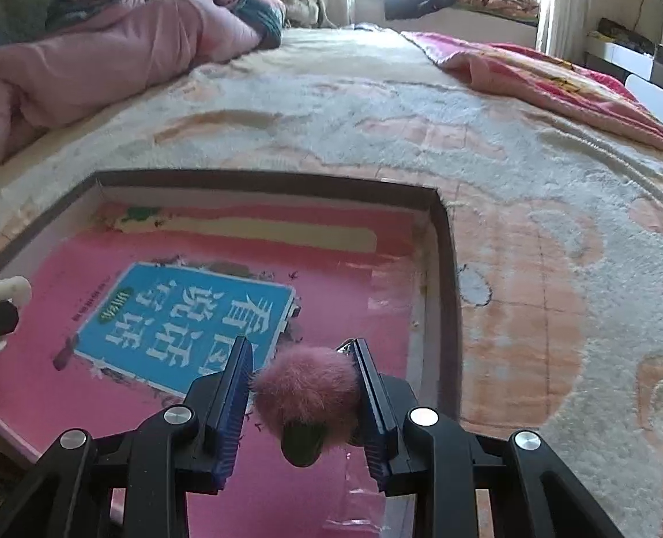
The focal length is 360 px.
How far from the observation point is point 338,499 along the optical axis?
120 millimetres

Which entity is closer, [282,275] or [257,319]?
[257,319]

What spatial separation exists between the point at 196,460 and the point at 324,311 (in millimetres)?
135

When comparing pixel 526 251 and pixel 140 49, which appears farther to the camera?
pixel 140 49

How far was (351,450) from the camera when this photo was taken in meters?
0.136

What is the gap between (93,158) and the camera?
0.369 metres

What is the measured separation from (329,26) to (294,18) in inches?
16.42

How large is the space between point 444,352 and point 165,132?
44.6 cm

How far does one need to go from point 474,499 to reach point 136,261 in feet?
0.804

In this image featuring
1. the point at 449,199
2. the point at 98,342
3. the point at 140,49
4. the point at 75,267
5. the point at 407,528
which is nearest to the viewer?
the point at 407,528

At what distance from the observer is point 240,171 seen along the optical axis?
0.251 metres

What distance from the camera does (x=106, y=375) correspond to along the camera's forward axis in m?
0.154

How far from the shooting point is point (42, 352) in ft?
0.523

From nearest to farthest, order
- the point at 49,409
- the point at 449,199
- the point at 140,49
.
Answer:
the point at 49,409 < the point at 449,199 < the point at 140,49

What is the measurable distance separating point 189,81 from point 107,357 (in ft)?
1.954

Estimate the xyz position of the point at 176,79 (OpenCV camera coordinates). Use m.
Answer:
(-0.335, -0.420, 0.647)

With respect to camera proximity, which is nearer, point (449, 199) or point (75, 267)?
point (75, 267)

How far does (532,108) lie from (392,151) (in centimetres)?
34.0

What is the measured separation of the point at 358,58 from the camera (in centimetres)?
75.1

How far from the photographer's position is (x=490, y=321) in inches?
7.57

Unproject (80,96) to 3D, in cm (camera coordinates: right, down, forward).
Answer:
(-47.1, -33.2, 48.9)

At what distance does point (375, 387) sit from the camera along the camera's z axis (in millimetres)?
91

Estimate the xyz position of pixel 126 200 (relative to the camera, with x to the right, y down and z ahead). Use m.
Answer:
(-0.185, -0.063, 0.280)
